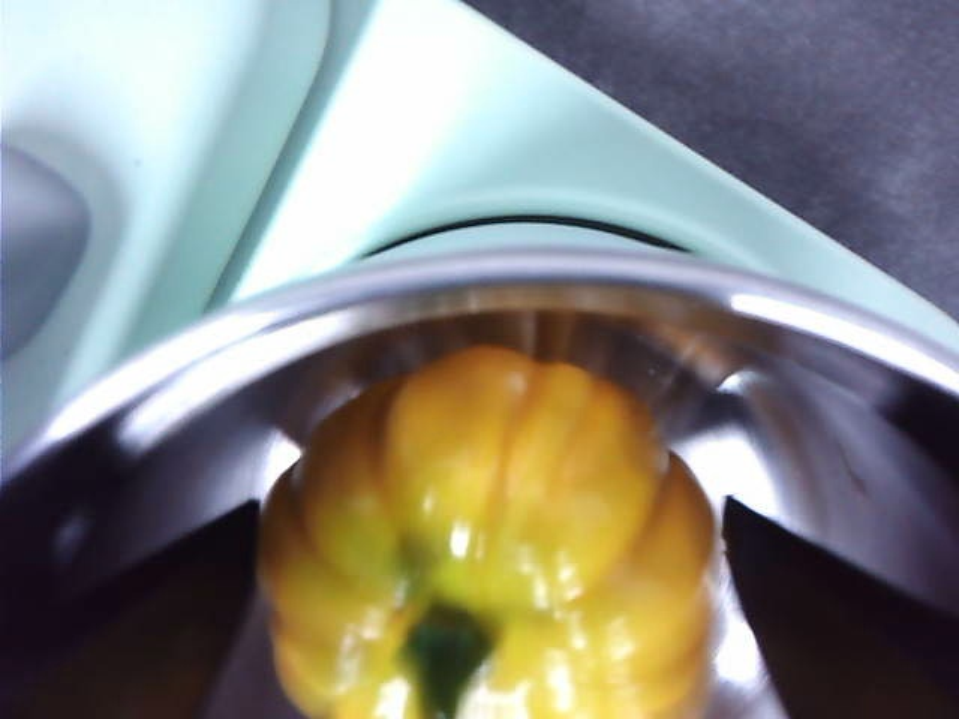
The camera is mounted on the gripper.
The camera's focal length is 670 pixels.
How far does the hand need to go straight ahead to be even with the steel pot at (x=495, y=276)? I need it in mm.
The steel pot at (x=495, y=276) is 31 mm ahead.
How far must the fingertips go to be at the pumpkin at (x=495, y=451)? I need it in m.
Approximately 0.030 m.
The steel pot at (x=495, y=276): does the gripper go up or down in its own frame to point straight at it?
The gripper should go up.
